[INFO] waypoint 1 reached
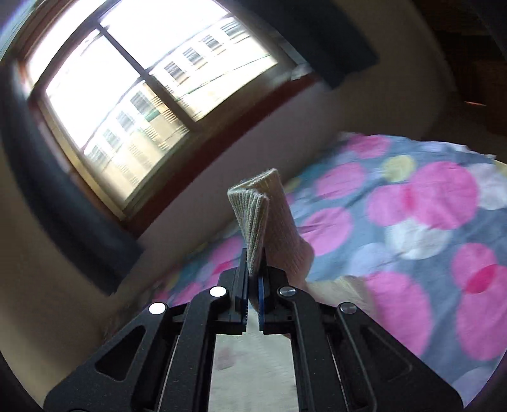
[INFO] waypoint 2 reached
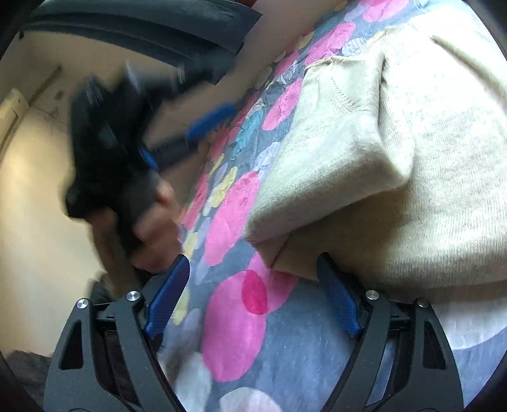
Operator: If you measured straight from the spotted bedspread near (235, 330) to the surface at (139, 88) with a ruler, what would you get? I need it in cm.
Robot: 20.7 centimetres
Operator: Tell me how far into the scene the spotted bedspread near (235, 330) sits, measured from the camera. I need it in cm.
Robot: 16.2 centimetres
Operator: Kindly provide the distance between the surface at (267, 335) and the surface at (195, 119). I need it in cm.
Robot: 123.8 centimetres
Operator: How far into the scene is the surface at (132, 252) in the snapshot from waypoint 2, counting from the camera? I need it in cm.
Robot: 12.4 centimetres
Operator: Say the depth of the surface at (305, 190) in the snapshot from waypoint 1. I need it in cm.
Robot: 54.2 centimetres
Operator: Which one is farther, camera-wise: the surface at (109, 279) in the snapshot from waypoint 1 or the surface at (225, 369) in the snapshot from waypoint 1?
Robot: the surface at (109, 279) in the snapshot from waypoint 1
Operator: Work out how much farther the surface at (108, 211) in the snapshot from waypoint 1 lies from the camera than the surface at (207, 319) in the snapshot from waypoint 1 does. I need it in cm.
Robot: 67.8 centimetres
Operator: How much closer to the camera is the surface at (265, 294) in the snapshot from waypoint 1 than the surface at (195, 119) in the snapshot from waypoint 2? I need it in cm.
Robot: 103.6 centimetres
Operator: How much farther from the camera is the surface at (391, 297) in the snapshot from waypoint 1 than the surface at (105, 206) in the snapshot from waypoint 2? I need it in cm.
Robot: 7.0 centimetres
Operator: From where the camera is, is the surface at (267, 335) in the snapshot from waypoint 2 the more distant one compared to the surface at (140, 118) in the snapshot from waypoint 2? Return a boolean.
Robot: true
